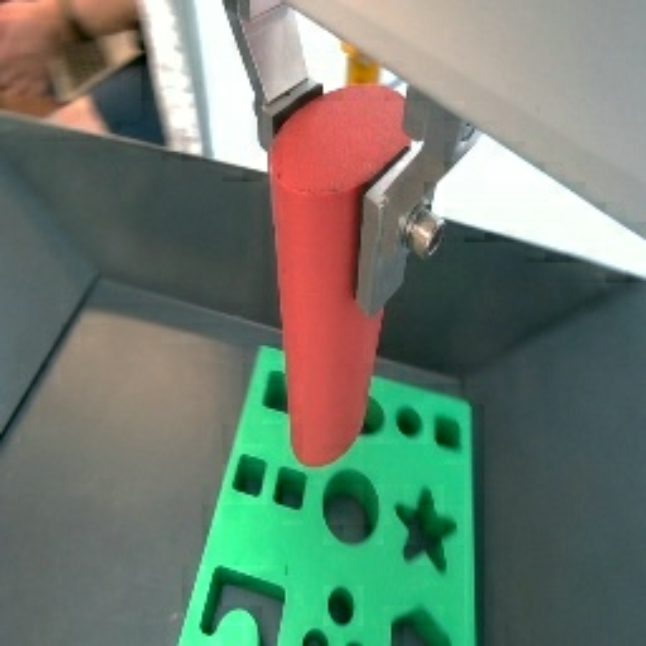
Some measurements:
Looking through the camera, point (463, 344) is about 46.7cm away.
Point (309, 490) has a depth from the camera of 36.3cm.
In the real scene, point (309, 490) and point (235, 614) are separated by 9.7cm, point to point.
The depth at point (102, 374) is 46.3cm.
From the lens, point (500, 558) is about 36.2cm away.
Of point (235, 614) and point (271, 99), the more remote from the camera is point (235, 614).
Point (354, 483) is at a depth of 39.0cm.
